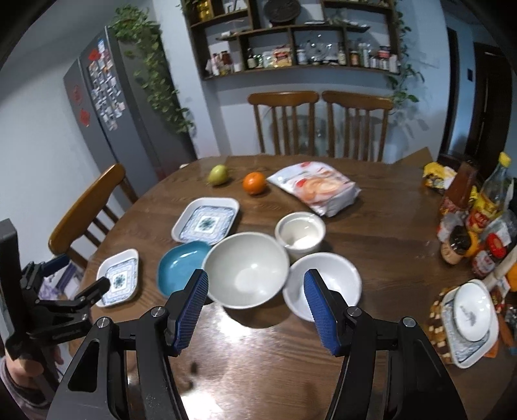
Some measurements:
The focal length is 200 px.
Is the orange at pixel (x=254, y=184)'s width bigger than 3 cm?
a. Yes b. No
a. Yes
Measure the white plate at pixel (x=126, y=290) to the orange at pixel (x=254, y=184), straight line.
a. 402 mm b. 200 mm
a. 402 mm
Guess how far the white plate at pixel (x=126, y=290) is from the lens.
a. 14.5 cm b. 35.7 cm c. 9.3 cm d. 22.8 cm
b. 35.7 cm
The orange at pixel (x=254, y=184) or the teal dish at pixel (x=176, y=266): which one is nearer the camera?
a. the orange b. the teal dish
b. the teal dish
